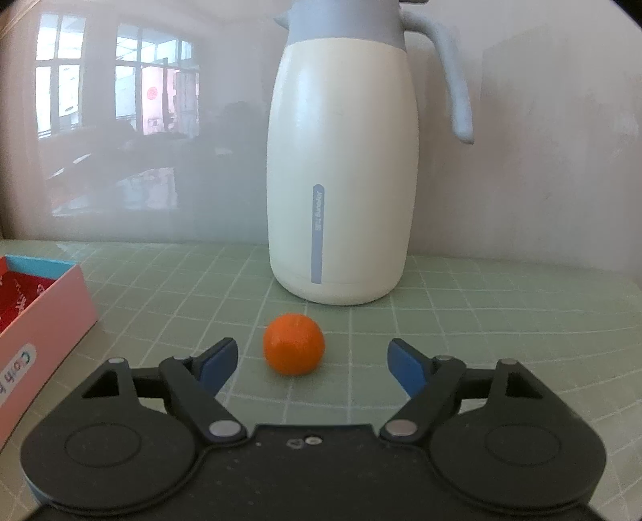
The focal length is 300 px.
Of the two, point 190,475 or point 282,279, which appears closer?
point 190,475

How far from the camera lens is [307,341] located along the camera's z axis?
17.8 centimetres

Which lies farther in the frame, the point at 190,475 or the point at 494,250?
the point at 494,250

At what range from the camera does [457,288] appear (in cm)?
27.9

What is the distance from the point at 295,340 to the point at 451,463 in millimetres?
138

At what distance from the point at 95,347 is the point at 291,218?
7.75 inches

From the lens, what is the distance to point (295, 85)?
0.626 ft

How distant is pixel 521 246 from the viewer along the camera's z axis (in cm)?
33.3

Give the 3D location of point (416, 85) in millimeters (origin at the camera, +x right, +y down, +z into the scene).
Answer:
(111, -204, 265)

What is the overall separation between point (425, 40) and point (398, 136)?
0.17 metres

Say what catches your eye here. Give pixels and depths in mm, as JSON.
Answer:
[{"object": "jug", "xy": [340, 160], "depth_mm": 198}]

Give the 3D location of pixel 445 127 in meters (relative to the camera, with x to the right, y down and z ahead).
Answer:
(0.146, -0.163, 0.283)

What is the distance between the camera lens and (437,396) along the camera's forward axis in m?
0.07

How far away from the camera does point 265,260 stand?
1.079 ft

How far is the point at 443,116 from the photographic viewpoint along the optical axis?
0.28 metres

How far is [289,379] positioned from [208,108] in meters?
0.31

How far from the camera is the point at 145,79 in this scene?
0.29 metres

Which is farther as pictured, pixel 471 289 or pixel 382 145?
pixel 471 289
